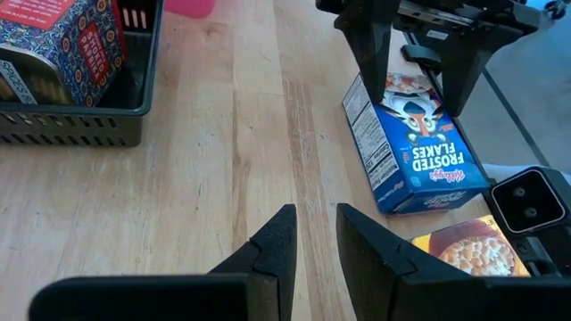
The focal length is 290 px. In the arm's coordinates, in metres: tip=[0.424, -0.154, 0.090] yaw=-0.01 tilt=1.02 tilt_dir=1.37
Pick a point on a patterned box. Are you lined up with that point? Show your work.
Patterned box: at (62, 40)
Spot straight below the gripper: (263, 277)
Gap right in the picture: about -0.132 m
Gap up in the picture: about 0.098 m
Picture right, in the arm's axes = (cos(yaw), sin(yaw)) = (cos(-0.01), sin(-0.01)) = (1.000, -0.010)
Picture up, in the arm's axes = (-sin(yaw), cos(yaw)) = (0.010, 1.000)
Move = gap right * picture right + gap up * picture up = -0.132 * (1.000, -0.010) + 0.098 * (0.010, 1.000) = (-0.131, 0.099) m
Target = tip + move = (0.424, -0.154) + (-0.131, 0.099) = (0.293, -0.055) m
Length of the move = sqrt((-0.131)^2 + 0.099^2) = 0.164 m
Lined up (within 0.02 m)? 0.164 >= 0.02, so no
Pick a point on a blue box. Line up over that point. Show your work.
Blue box: at (426, 178)
Spot straight below the gripper: (263, 277)
Gap right in the picture: about 0.105 m
Gap up in the picture: about 0.063 m
Picture right, in the arm's axes = (cos(yaw), sin(yaw)) = (cos(-0.01), sin(-0.01)) = (1.000, -0.010)
Picture up, in the arm's axes = (-sin(yaw), cos(yaw)) = (0.010, 1.000)
Move = gap right * picture right + gap up * picture up = 0.105 * (1.000, -0.010) + 0.063 * (0.010, 1.000) = (0.106, 0.062) m
Target = tip + move = (0.424, -0.154) + (0.106, 0.062) = (0.530, -0.092) m
Length of the move = sqrt(0.106^2 + 0.062^2) = 0.123 m
Already lined up (within 0.02 m)? 0.123 >= 0.02, so no
